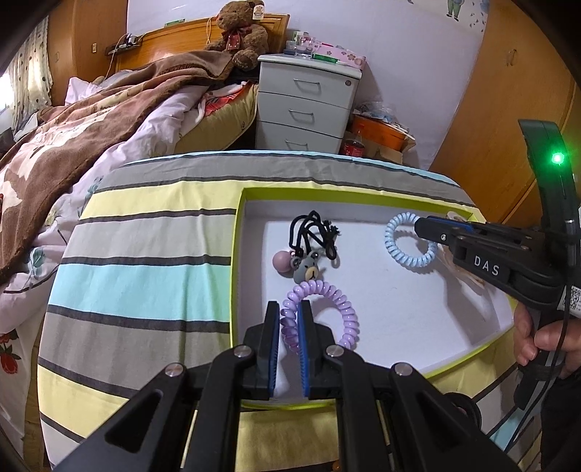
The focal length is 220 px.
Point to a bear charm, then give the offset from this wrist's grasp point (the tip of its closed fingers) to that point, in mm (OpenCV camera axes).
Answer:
(309, 269), offset (15, -22, 17)

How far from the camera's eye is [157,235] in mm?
169

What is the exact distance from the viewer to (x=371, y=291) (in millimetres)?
162

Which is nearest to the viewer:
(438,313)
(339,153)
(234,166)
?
(438,313)

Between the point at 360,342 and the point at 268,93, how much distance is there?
0.939 meters

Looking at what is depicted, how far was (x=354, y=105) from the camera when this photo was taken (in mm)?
1034

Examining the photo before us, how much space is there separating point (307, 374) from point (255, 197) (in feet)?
0.461

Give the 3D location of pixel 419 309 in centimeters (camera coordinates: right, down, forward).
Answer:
(11.0, 4.9, 15.8)

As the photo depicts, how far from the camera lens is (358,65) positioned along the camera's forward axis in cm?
76.0

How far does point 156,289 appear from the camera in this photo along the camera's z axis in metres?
0.142

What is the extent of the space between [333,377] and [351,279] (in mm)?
108

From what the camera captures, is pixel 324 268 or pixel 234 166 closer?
pixel 324 268

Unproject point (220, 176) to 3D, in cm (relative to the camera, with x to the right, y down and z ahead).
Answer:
(-7.3, -8.0, 22.5)

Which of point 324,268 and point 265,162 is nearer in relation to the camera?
point 324,268

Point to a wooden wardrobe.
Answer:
(508, 91)

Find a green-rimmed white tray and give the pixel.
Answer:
[238, 254]

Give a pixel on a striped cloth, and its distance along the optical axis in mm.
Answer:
(145, 261), 154 mm

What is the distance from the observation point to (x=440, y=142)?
1.038 metres

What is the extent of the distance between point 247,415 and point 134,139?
1.724 ft

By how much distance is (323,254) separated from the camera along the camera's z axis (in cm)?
17.7

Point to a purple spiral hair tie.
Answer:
(341,309)

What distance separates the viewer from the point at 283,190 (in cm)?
17.4
